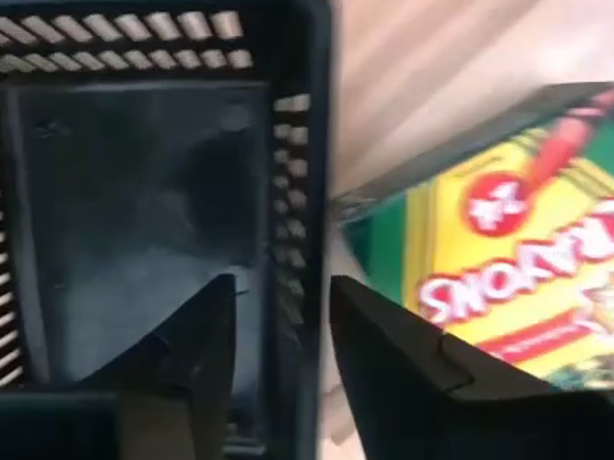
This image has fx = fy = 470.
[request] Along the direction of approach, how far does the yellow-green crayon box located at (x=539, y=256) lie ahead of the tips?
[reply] roughly 0.7 centimetres
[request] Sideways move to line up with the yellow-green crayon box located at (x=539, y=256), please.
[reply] right: 6.3 centimetres
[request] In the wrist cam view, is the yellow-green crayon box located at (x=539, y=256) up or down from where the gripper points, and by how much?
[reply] up: 0.8 centimetres
